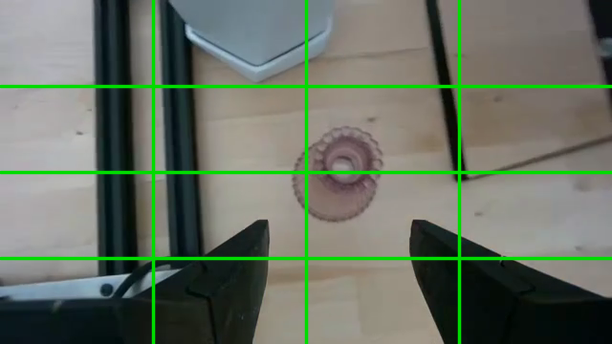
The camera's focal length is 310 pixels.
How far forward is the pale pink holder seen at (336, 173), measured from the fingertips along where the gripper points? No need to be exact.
Estimated 15 cm.
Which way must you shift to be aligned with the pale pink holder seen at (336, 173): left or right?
For the pale pink holder seen at (336, 173), it's right.
